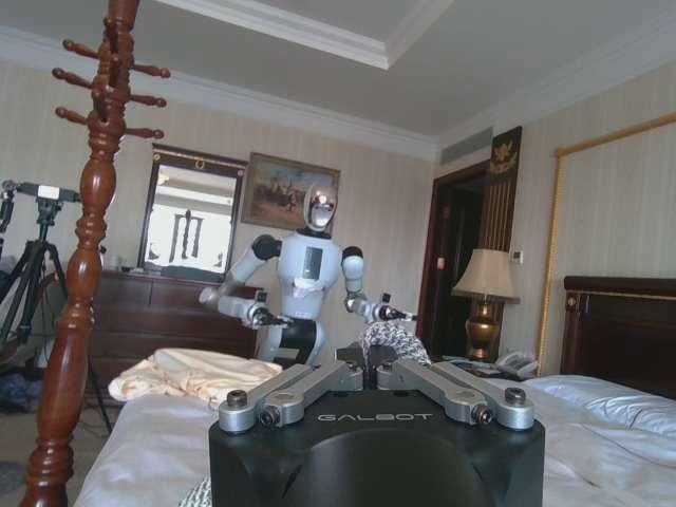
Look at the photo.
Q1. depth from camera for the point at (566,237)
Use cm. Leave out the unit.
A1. 247

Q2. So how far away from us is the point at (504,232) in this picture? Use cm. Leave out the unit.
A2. 297

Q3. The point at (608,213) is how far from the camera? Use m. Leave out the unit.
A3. 2.22

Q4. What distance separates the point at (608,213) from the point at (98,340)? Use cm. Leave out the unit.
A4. 320

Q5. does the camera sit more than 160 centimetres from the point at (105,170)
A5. no

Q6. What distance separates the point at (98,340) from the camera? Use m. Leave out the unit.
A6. 2.75

